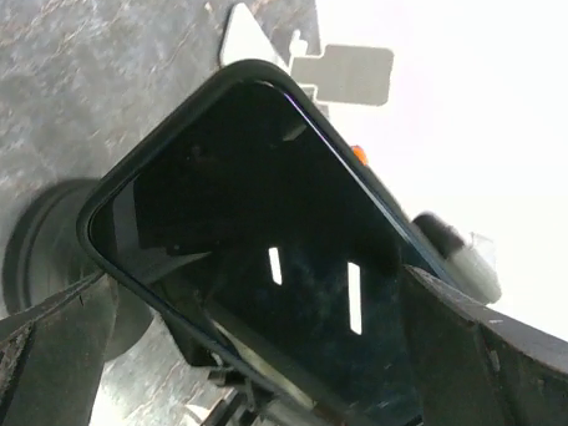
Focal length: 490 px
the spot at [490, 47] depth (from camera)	57.2 centimeters
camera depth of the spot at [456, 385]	10.4 centimeters
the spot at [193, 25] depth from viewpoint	37.9 centimeters
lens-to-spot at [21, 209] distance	25.3 centimeters
